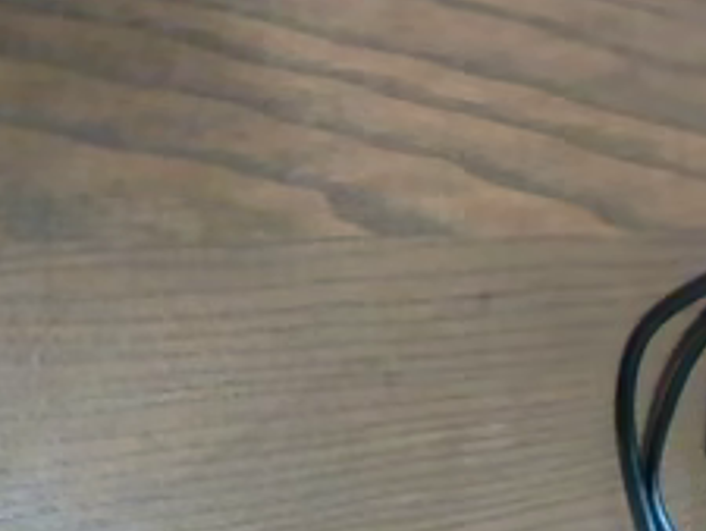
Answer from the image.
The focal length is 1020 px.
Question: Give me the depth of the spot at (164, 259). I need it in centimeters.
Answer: 22.8 centimeters.

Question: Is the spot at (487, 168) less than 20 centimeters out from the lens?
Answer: No.

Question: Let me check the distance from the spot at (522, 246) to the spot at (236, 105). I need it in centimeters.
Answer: 9.3 centimeters.

